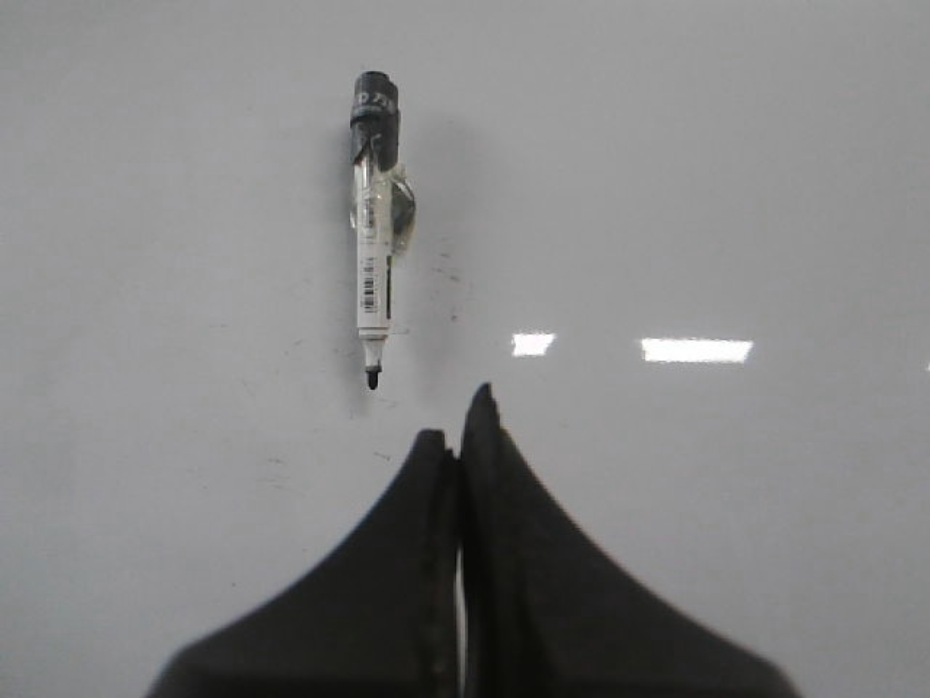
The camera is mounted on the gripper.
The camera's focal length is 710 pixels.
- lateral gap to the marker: left by 36mm
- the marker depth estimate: 306mm
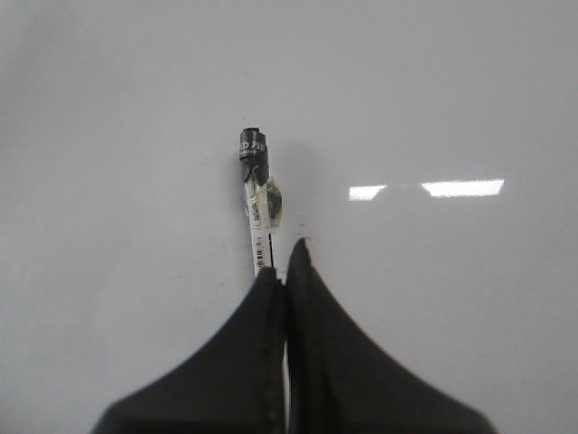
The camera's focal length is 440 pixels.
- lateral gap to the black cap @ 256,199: left by 21mm
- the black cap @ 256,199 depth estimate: 327mm
